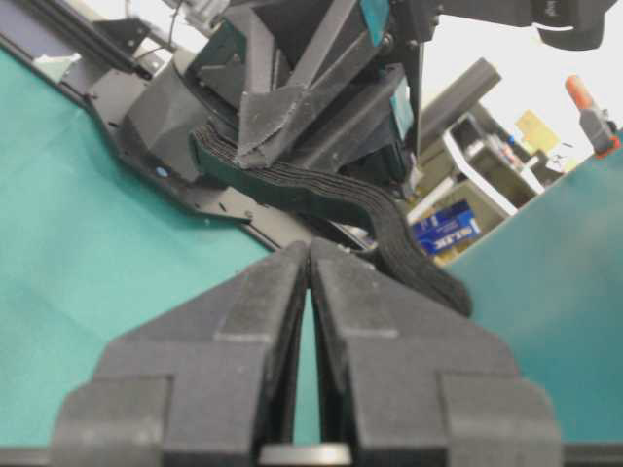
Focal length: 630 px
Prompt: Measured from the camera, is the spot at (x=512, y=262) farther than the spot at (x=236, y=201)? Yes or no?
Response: Yes

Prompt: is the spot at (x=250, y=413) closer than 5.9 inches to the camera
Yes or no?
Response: Yes

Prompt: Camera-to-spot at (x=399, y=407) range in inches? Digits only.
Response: 3.1

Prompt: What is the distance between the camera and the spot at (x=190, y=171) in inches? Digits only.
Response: 23.7

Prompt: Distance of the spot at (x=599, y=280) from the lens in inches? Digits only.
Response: 25.0

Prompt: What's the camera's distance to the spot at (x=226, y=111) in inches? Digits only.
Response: 23.3

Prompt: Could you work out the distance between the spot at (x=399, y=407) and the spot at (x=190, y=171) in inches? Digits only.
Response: 21.5

